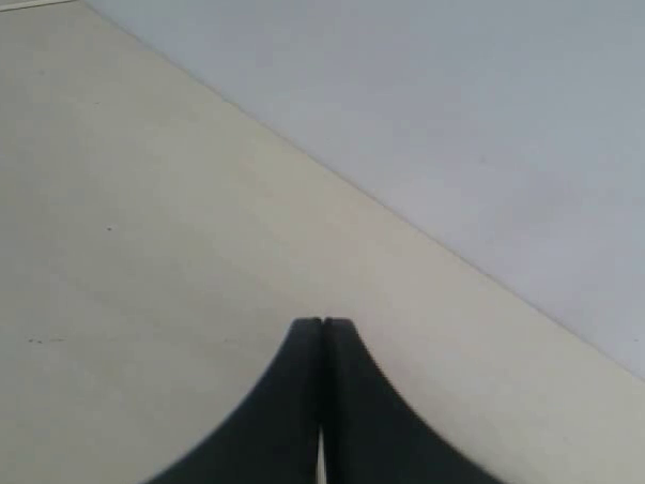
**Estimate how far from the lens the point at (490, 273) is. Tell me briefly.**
Maybe 0.703 m.

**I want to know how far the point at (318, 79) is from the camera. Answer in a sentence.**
Its depth is about 0.610 m.

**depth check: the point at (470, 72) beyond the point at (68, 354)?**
Yep

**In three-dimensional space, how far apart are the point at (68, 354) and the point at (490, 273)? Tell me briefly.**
Straight line: 0.543 m.

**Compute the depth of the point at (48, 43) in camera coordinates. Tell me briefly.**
0.520 m, roughly.

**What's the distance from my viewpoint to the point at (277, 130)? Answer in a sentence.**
It's roughly 0.660 m from the lens.

